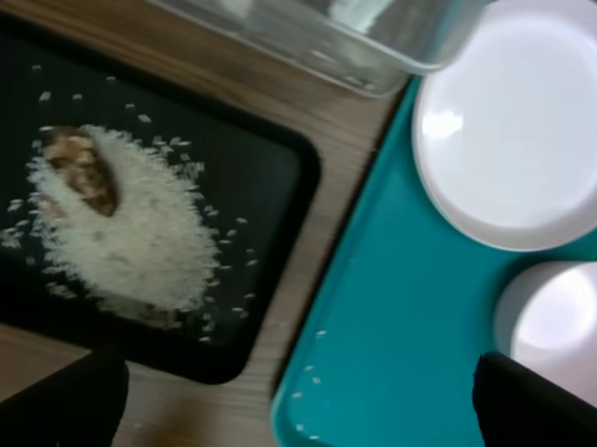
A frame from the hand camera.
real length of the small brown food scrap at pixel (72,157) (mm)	70
